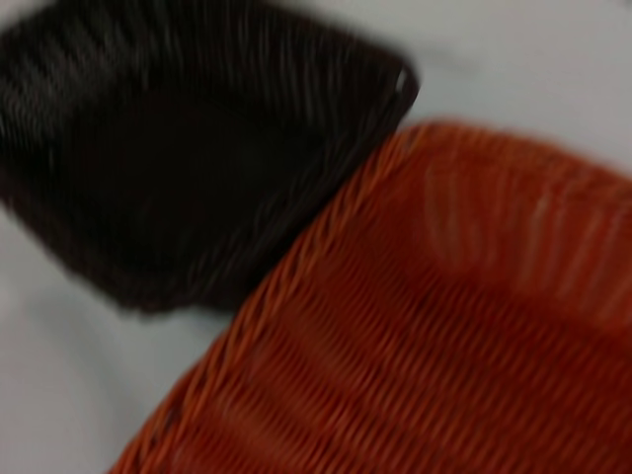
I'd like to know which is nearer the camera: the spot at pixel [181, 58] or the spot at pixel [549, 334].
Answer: spot at pixel [549, 334]
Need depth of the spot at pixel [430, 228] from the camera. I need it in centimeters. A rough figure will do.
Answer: 34
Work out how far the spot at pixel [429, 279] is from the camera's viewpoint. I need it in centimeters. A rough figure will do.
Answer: 34
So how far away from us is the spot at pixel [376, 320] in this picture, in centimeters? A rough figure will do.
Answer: 33
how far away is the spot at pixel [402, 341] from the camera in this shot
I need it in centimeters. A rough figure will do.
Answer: 33
